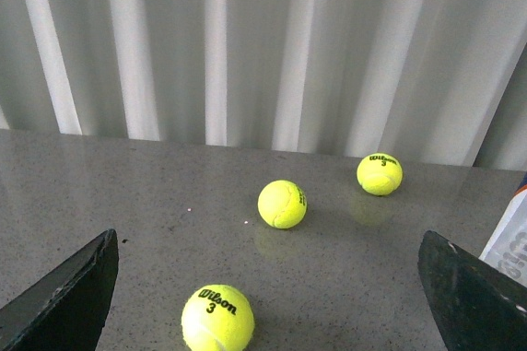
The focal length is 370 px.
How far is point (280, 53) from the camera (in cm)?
63.0
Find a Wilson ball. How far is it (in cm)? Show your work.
Pixel: (217, 321)
Endpoints: (181, 323), (254, 323)
Size in pixels = 254 − 181 = 73 px
Actual size ≈ 6.8 cm
Depth = focal length × actual size ÷ size in pixels = 370 × 6.8 ÷ 73 = 34.5 cm
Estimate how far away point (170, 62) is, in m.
0.658
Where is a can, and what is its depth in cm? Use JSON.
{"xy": [510, 238], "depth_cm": 30.6}
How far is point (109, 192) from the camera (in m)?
0.572
